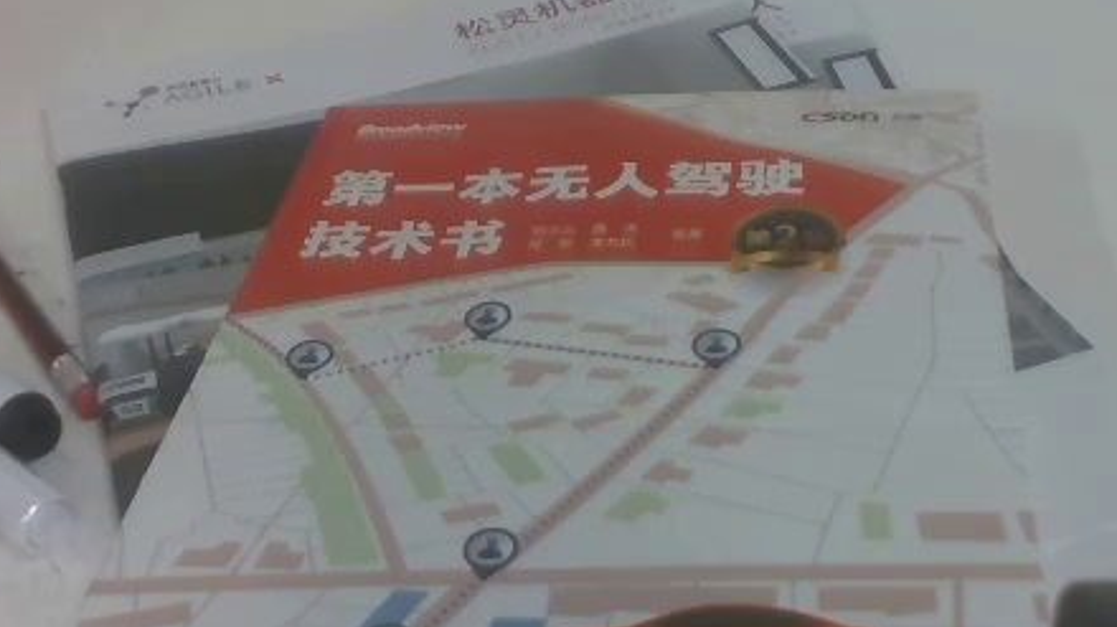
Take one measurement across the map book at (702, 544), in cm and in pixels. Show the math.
True size ~ 17.8 cm
Endpoints: (118, 544), (1037, 544)
Size in pixels = 1037 - 118 = 919 px
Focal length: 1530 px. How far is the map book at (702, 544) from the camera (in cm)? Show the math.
Distance = focal length * true size / size in pixels = 1530 * 17.8 / 919 = 29.6 cm
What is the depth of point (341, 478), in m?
0.317
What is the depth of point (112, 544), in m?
0.309
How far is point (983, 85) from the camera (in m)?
0.440
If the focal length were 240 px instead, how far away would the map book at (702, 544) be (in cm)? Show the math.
Distance = focal length * true size / size in pixels = 240 * 17.8 / 919 = 4.6 cm
